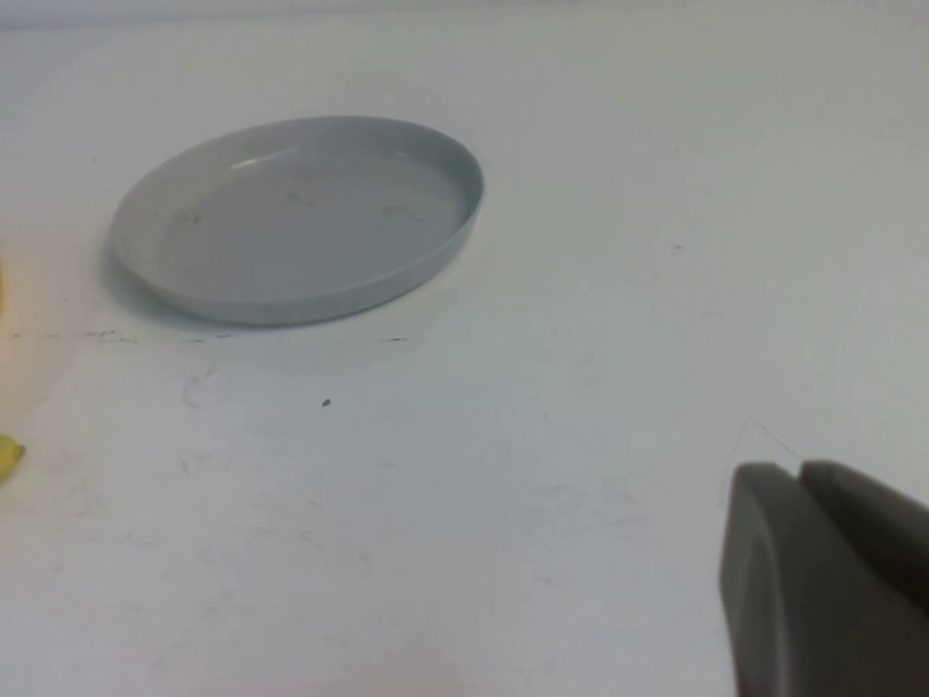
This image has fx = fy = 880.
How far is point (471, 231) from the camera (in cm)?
42.3
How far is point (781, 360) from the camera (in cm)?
34.8
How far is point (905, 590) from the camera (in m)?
0.09
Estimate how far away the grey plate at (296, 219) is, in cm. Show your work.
Physical size ≈ 18.0 cm
Opposite edges: (112, 253), (484, 191)
Size in the image = √((484 - 112)² + (253 - 191)²) = 377 px
Depth = focal length · physical size / size in the image = 880 · 18.0 / 377 = 42.0 cm
